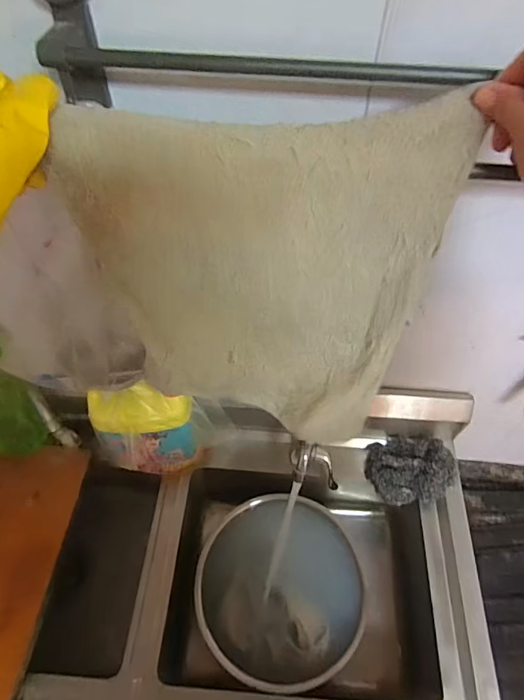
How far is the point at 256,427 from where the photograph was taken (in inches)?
32.23

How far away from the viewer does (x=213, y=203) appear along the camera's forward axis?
0.329 metres

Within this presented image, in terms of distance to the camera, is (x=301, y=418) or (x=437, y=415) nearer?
(x=301, y=418)

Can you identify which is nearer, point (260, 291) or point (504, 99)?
point (504, 99)

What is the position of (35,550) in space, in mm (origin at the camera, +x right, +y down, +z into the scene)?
(-356, 314, 714)

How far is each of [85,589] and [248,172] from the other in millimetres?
804

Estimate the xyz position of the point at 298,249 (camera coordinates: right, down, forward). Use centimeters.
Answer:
(3.0, -8.4, 36.6)

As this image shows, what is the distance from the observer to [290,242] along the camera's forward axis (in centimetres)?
36.1

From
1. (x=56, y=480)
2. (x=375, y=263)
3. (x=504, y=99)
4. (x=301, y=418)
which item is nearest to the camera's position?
(x=504, y=99)

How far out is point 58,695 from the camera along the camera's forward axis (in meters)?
0.629

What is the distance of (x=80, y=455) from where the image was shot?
31.26 inches

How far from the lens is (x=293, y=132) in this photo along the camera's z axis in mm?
310

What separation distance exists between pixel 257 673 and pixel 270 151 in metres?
0.766

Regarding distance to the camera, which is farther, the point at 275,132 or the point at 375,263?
the point at 375,263

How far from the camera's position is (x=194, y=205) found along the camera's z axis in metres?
0.329

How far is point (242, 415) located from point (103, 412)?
25.4cm

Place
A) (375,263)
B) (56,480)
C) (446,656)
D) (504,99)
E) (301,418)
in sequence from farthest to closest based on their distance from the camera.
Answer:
(56,480), (446,656), (301,418), (375,263), (504,99)

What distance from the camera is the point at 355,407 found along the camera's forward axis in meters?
0.495

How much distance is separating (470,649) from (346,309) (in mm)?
577

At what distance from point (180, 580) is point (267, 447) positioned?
28.0 cm

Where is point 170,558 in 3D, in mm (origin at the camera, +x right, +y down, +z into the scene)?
(-146, 330, 722)

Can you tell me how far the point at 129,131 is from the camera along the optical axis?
0.992 ft

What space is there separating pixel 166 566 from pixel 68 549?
21.8 centimetres
